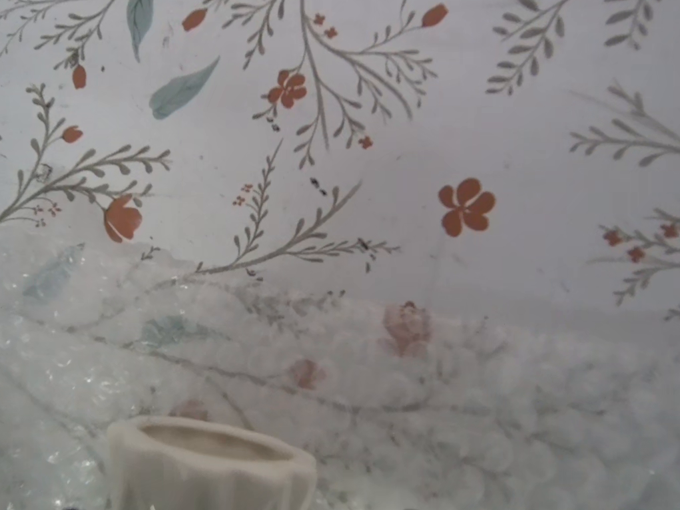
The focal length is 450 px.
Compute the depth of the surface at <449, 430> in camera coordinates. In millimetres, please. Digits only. 137
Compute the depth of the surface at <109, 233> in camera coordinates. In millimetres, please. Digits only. 154
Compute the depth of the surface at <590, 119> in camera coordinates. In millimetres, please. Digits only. 156
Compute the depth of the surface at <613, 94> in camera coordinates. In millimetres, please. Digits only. 158
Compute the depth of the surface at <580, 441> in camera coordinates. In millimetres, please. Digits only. 135
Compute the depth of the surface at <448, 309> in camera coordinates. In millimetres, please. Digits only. 144
